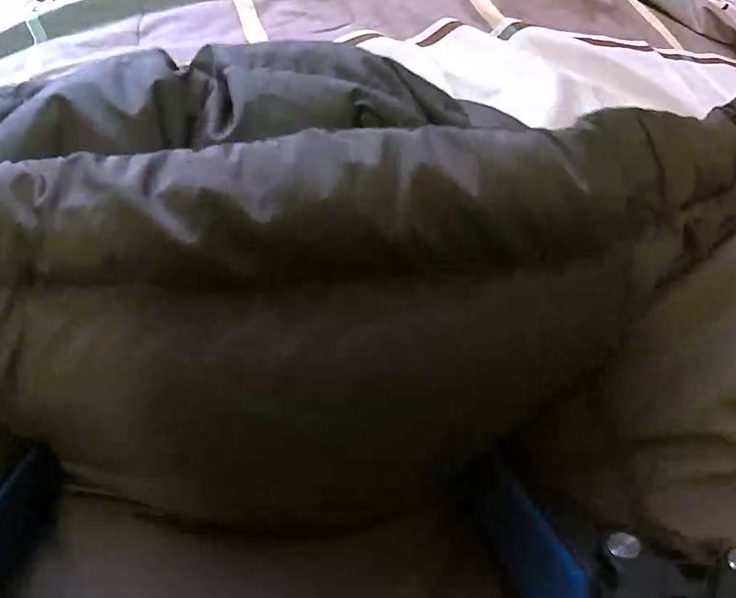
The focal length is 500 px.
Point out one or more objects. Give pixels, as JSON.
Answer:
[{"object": "jacket", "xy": [237, 341]}]

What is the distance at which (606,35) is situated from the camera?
0.350 metres

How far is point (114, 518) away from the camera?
0.086 metres

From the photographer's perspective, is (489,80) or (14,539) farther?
(489,80)

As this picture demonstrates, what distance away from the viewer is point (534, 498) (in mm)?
86

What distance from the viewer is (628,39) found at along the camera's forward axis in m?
0.355

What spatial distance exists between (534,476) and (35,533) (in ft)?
0.351

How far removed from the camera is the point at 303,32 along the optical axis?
34.7 centimetres

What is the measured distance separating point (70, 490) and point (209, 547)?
0.035 metres

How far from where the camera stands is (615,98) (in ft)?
0.966

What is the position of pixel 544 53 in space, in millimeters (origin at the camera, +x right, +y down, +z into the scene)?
(139, -178, 319)

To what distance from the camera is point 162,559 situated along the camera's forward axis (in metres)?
0.082

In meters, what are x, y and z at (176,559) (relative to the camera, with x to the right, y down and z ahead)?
(-0.036, 0.052, 0.082)

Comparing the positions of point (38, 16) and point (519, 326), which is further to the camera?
point (38, 16)

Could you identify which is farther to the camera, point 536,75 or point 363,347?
point 536,75

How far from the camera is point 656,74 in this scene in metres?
0.321

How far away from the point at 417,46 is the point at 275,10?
136mm
